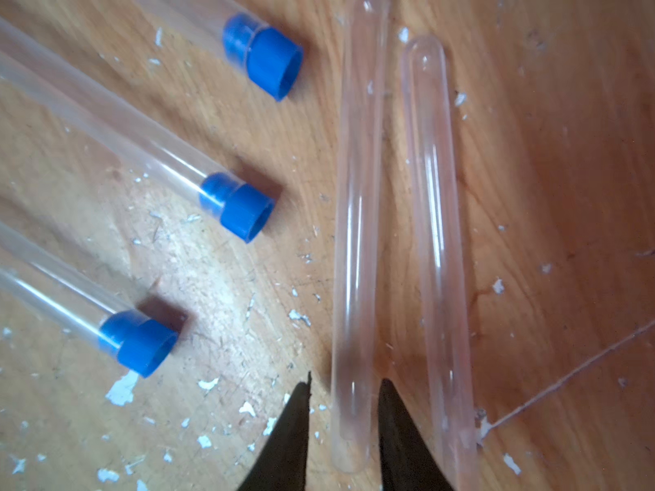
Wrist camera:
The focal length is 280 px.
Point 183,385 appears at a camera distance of 4.6 inches.
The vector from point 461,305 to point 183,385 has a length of 4.5 inches.
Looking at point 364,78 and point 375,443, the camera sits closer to point 364,78.
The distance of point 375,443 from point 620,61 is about 6.3 inches.
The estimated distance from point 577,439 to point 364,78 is 6.2 inches.
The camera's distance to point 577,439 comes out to 4.3 inches.
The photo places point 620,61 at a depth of 3.4 inches.
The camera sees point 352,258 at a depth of 4.1 inches.
